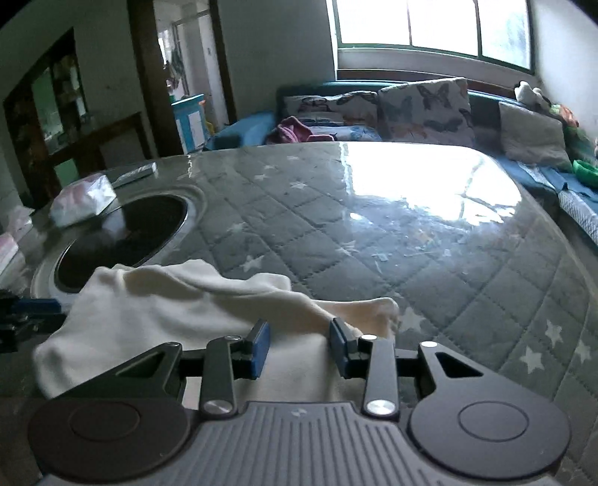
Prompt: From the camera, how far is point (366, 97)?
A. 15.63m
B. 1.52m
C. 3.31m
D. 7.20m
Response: B

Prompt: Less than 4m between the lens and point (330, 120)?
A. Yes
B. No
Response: A

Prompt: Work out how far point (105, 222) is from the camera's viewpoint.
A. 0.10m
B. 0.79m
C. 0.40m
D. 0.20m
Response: C

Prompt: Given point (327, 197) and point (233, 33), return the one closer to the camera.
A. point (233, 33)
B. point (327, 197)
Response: B

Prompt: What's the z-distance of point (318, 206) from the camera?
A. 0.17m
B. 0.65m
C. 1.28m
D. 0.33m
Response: D

